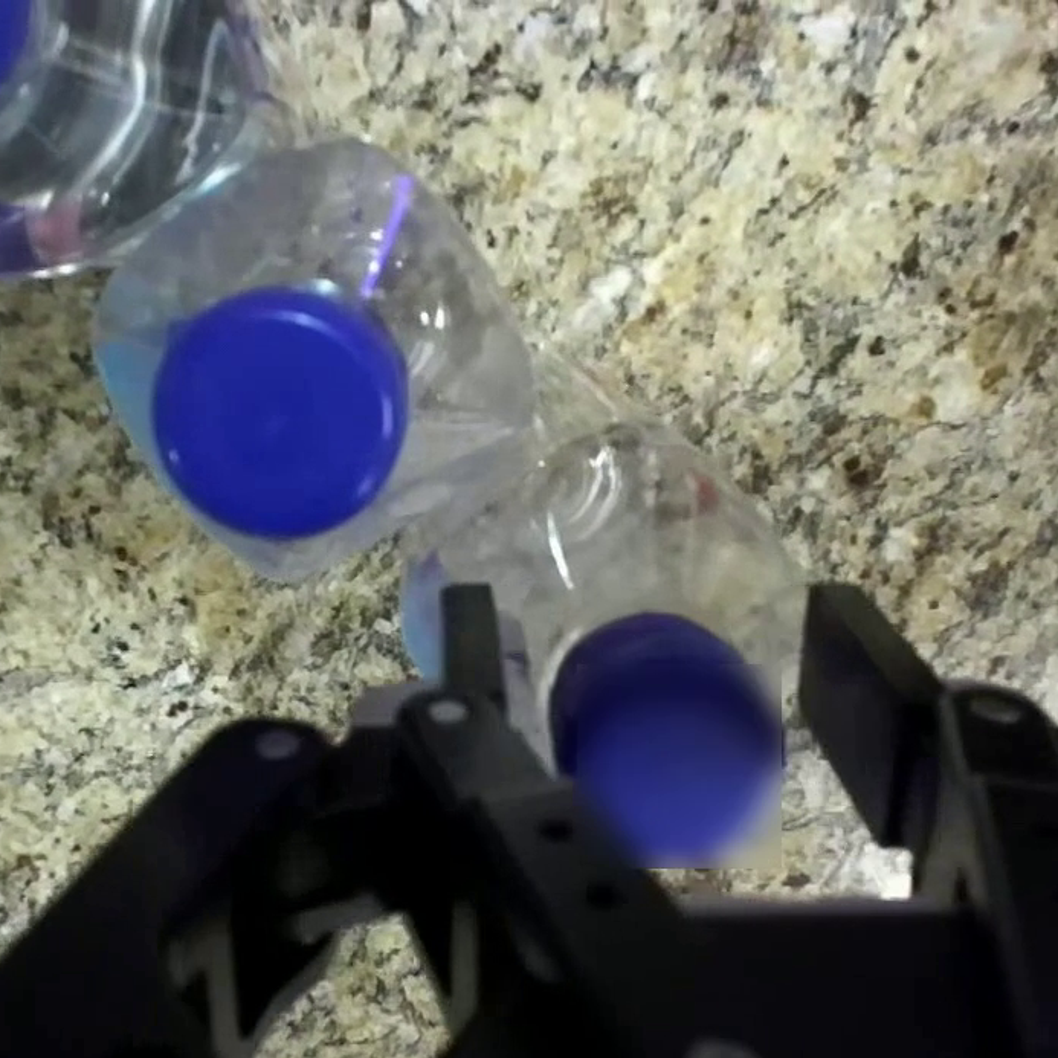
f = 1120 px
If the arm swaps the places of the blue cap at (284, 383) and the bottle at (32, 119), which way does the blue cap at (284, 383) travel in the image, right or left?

Left.

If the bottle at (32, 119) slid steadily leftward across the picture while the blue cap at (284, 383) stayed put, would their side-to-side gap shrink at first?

No.

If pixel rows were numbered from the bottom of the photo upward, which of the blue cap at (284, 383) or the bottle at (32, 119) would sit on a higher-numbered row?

The bottle.

